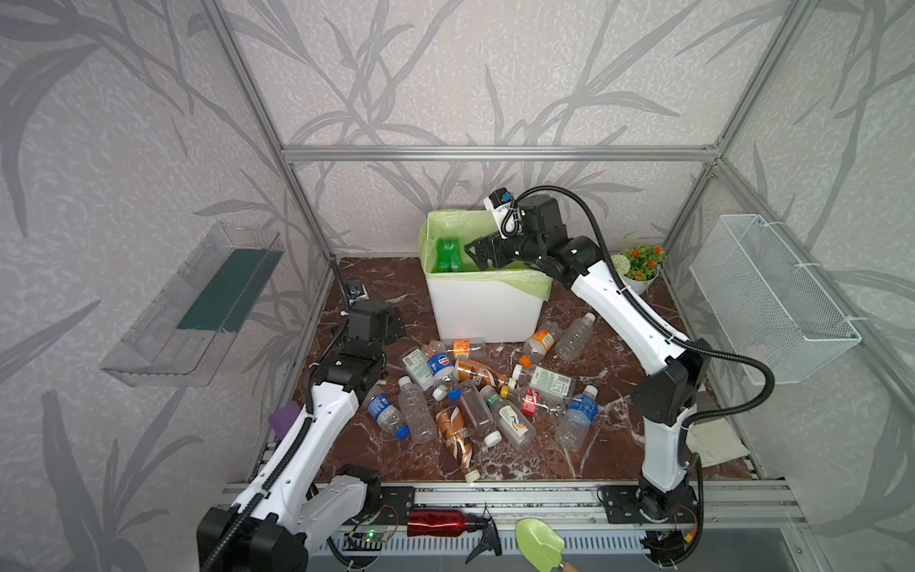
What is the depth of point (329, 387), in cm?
52.0
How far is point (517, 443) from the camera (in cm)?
80.3
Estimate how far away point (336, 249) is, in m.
1.258
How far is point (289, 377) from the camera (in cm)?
99.6
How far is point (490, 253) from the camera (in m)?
0.700
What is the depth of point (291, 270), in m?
1.058
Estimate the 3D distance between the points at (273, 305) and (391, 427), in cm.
46.9
